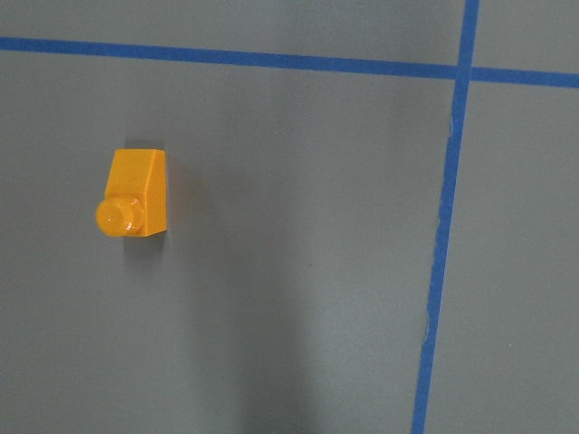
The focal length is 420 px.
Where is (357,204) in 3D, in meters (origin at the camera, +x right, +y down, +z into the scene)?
(0.052, -0.008, 0.321)

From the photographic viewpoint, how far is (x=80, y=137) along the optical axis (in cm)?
33.1

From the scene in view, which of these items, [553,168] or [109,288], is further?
[109,288]

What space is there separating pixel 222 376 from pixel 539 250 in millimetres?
268

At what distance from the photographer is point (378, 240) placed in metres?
0.32

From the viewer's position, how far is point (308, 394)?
1.116 feet

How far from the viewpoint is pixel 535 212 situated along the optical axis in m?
0.31

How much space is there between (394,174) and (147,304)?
0.731 feet

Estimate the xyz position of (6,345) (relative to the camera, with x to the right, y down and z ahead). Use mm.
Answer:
(-242, 111, 355)

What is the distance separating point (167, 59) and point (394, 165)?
0.19 m

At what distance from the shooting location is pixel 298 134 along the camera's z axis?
319 millimetres

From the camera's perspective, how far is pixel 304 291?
332 millimetres

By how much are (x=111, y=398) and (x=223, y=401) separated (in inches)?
3.76

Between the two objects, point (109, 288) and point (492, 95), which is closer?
point (492, 95)

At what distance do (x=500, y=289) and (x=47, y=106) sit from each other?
1.251ft

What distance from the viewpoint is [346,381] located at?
33.7cm

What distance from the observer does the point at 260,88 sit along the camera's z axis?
31.7 centimetres

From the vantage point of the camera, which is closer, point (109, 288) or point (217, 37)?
point (217, 37)

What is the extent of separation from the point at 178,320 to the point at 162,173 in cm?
12.0

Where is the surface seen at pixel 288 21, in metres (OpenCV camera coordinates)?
(-0.002, -0.144, 0.311)

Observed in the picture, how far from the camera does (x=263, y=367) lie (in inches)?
13.41
